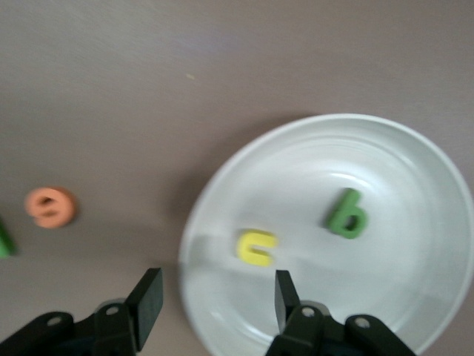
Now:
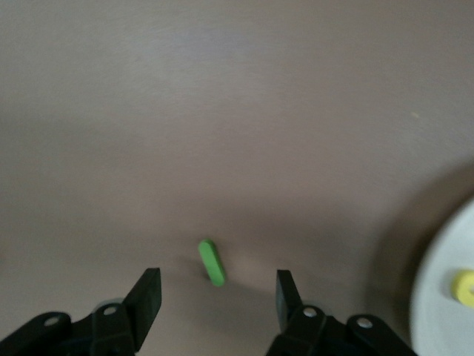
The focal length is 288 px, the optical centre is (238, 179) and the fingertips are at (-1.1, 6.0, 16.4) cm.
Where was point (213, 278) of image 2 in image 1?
out of view
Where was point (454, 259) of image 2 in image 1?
[236, 220]
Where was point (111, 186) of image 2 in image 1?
out of view
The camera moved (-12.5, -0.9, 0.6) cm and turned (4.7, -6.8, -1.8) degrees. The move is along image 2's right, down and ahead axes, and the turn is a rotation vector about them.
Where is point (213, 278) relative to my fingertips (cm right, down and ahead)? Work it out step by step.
Same point in image 1: out of view, so can't triangulate
Depth by eye ~ 19.5 cm
Right of the camera = (x - centre x) * depth / focal length = (213 - 238) * 19.5 / 288 = -1.7 cm
Down from the camera = (y - centre y) * depth / focal length = (278 - 179) * 19.5 / 288 = 6.7 cm
From the fingertips = (right, down, depth) - fingertips = (-1.7, 6.7, 19.5) - (-1.1, 6.0, 16.4) = (-0.6, 0.7, 3.1) cm
Between the fingers? no
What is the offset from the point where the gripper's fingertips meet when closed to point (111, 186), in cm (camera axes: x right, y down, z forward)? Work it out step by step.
Same point in image 1: out of view, so can't triangulate
Depth by eye ~ 19.8 cm
Right of the camera = (x - centre x) * depth / focal length = (111 - 238) * 19.8 / 288 = -8.7 cm
Down from the camera = (y - centre y) * depth / focal length = (186 - 179) * 19.8 / 288 = 0.5 cm
From the fingertips = (right, down, depth) - fingertips = (-8.7, 0.5, 19.8) - (-1.1, 6.0, 16.4) = (-7.6, -5.5, 3.4) cm
Between the fingers? no
